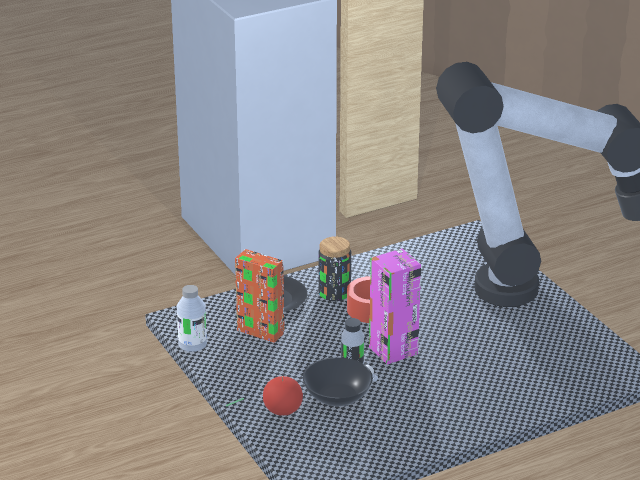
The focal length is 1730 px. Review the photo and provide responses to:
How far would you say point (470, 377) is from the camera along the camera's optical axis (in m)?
3.34

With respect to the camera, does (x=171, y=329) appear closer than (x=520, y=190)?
Yes

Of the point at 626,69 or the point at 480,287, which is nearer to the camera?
the point at 480,287

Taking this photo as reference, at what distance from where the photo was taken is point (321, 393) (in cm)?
328.6

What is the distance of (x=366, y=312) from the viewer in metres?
3.49

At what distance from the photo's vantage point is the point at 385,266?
328.8cm

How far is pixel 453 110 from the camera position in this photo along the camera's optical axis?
3.29 metres

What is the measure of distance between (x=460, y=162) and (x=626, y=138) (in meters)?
2.19

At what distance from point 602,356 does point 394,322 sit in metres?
0.42

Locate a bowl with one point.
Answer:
(337,380)

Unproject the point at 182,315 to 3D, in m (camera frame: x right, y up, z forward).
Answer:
(-0.268, -0.147, 3.374)

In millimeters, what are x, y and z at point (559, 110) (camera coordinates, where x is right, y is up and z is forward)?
(470, 254, 3390)

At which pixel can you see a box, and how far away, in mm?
[260,295], 3397 mm

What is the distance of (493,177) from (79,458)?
146.8cm

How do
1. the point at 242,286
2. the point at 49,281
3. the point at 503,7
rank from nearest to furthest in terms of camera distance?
the point at 242,286 < the point at 49,281 < the point at 503,7

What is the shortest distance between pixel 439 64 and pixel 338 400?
3101 millimetres

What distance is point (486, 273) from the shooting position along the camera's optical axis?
11.790ft

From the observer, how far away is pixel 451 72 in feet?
10.96

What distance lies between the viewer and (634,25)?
5.62 metres
